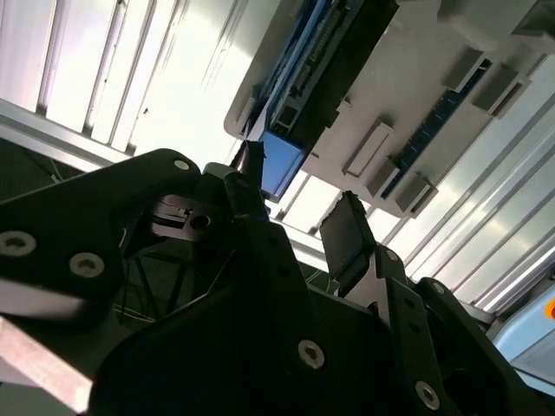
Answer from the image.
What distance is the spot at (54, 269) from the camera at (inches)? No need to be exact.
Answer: It's 2 inches away.
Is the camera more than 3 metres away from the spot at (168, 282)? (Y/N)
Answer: N
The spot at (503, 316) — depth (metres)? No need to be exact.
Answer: 0.43 metres from the camera.
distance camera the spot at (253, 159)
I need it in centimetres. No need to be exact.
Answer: Roughly 13 centimetres.
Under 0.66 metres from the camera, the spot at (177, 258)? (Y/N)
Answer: N
